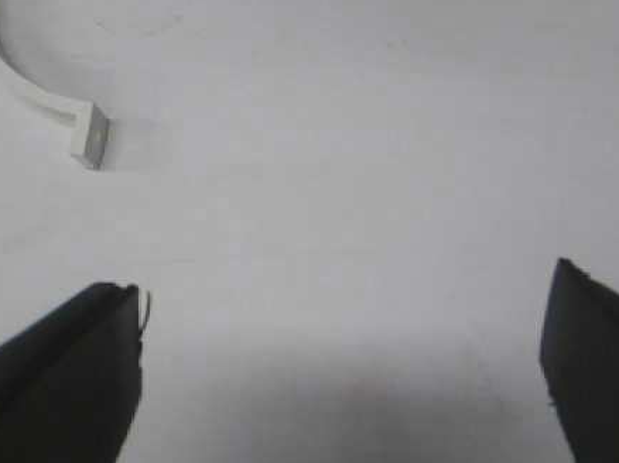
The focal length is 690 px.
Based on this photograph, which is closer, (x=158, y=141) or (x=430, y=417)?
(x=430, y=417)

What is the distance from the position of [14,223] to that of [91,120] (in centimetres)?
5.0

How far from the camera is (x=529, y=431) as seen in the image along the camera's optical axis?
0.255m

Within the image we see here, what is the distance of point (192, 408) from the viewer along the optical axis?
0.258m

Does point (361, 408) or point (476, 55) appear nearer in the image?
point (361, 408)

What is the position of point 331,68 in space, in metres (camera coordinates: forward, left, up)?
(0.282, -0.009, 0.067)

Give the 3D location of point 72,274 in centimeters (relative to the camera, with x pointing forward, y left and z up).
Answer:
(26.8, 8.8, -1.6)

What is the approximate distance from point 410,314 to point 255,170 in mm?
82

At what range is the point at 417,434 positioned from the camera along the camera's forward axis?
25.6 centimetres

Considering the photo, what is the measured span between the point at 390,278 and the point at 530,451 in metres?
0.078

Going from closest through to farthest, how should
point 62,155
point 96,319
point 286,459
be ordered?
point 96,319 → point 286,459 → point 62,155

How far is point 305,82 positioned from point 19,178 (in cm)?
11.8

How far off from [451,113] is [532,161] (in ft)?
0.123

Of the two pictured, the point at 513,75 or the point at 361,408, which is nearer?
the point at 361,408

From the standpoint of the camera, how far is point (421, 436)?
255 mm

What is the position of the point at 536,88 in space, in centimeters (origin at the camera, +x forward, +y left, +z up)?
(27.9, -9.4, 5.9)

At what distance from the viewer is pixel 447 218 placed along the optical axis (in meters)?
0.270

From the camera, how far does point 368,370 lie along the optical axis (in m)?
0.260

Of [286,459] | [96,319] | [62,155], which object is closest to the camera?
[96,319]

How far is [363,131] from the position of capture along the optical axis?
0.908 ft

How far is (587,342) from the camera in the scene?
0.102 meters

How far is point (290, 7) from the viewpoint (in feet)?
0.942

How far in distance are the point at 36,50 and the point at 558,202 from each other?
0.220 metres
